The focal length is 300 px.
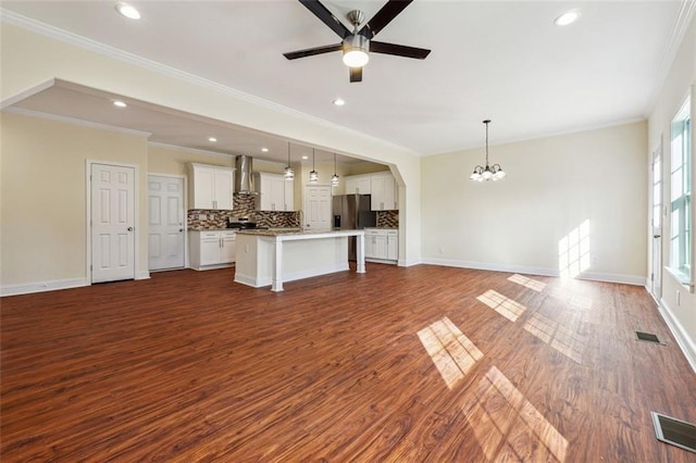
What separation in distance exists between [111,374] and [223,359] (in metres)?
0.79

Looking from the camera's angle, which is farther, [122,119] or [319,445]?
[122,119]

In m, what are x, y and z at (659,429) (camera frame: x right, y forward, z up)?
(1.72, 1.64, -1.10)

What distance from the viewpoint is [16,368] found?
2316 mm

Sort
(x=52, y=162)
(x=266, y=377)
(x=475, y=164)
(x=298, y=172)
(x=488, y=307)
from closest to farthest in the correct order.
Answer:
(x=266, y=377) → (x=488, y=307) → (x=52, y=162) → (x=475, y=164) → (x=298, y=172)

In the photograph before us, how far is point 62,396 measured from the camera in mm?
1973

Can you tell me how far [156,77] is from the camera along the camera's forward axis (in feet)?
10.3

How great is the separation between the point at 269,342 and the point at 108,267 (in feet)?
14.7

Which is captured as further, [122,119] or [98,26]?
[122,119]

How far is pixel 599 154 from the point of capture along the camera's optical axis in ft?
17.4

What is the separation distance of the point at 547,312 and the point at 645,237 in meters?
2.92

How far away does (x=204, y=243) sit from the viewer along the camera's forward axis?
272 inches

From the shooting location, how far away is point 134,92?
2.97 metres

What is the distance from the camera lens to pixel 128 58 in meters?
2.92

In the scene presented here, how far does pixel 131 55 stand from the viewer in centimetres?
291

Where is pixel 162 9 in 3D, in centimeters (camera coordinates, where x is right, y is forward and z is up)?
(-146, 233, 175)

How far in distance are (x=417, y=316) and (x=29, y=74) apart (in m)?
4.29

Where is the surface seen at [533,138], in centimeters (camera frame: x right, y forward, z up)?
(373, 596, 187)

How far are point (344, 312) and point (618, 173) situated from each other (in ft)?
17.5

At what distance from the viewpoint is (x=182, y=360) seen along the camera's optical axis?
8.11 feet

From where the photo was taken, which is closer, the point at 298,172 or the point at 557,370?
the point at 557,370

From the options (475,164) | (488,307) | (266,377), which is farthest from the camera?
(475,164)

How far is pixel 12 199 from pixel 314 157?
18.4 feet
